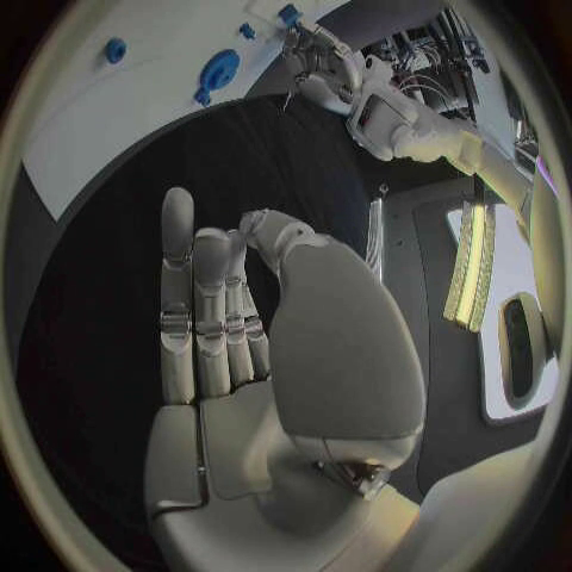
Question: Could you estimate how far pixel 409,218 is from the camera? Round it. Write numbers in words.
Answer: One hundred seventy-one centimetres

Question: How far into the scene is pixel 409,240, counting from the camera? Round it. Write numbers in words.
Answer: One hundred fifty-nine centimetres

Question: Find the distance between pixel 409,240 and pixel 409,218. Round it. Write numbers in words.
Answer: Thirty-four centimetres

